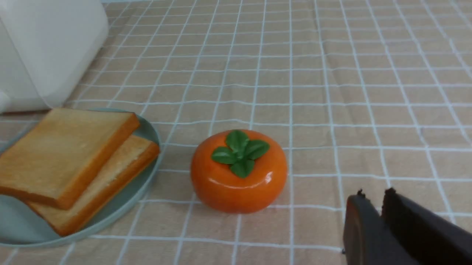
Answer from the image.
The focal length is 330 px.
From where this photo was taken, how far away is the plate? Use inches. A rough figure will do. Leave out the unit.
12
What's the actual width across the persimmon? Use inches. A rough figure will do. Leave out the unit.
3
